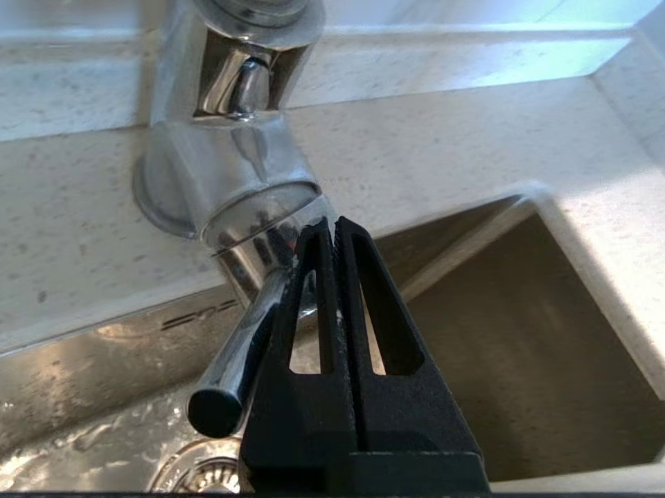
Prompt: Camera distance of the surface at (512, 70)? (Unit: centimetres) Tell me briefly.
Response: It's roughly 41.1 cm from the lens.

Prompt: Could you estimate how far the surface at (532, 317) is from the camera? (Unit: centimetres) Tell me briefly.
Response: Maybe 38.0 cm.

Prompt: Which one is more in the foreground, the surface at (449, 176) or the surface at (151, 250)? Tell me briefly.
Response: That's the surface at (151, 250).

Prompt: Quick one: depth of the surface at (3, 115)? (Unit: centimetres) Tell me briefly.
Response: Approximately 20.1 cm.

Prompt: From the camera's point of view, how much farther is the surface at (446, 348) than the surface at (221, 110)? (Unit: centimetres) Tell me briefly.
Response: Something like 29.8 cm.

